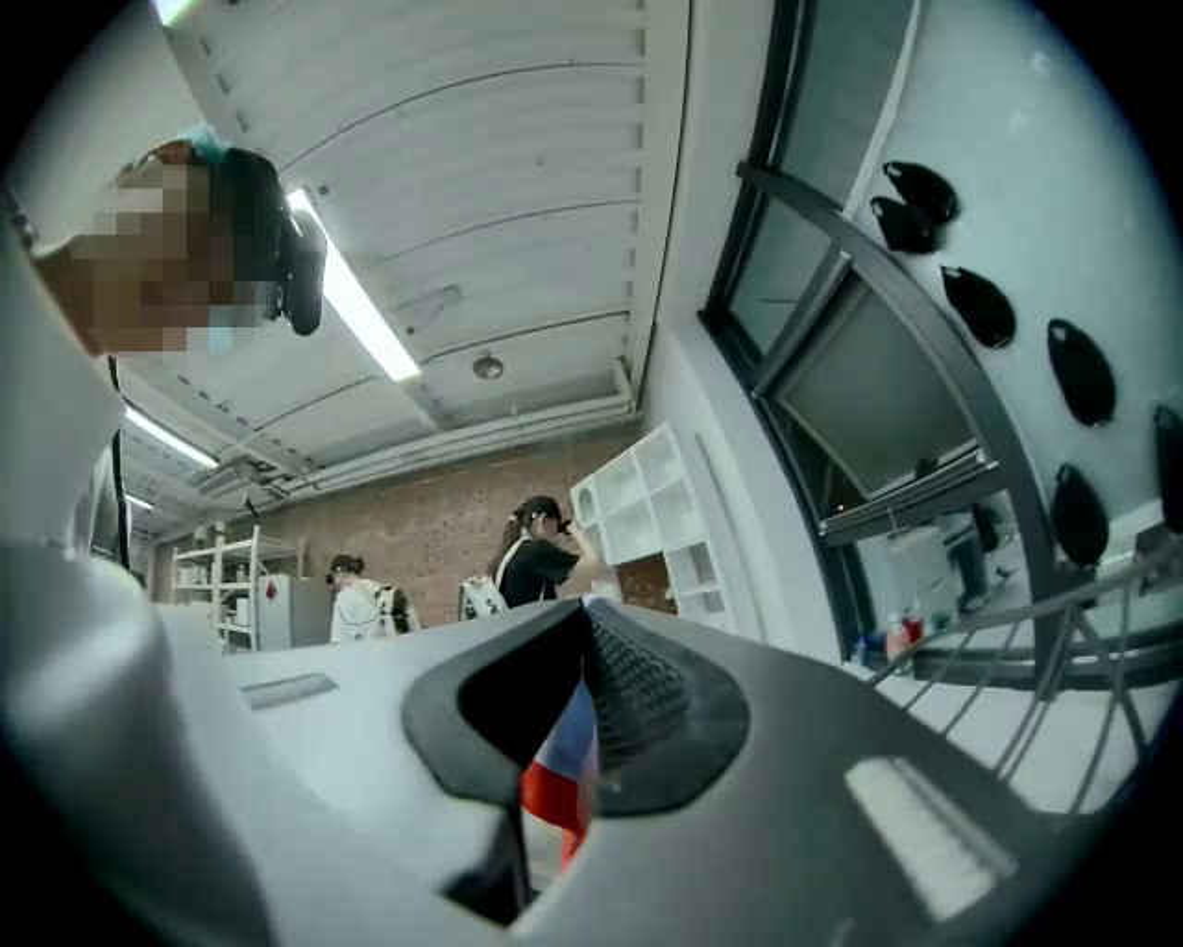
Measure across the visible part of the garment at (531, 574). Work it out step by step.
Real span ≈ 20.4 cm
Endpoints: (508, 560), (554, 588)
Span in pixels = √((554 - 508)² + (588 - 560)²) = 54 px
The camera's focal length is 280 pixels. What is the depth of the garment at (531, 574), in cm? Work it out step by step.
Depth = focal length · real span / span in pixels = 280 · 20.4 / 54 = 105.8 cm
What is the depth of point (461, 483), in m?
2.561
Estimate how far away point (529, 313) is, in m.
1.764
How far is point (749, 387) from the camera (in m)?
1.371
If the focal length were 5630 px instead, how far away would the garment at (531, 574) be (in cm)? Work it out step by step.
Depth = focal length · real span / span in pixels = 5630 · 20.4 / 54 = 2126.9 cm
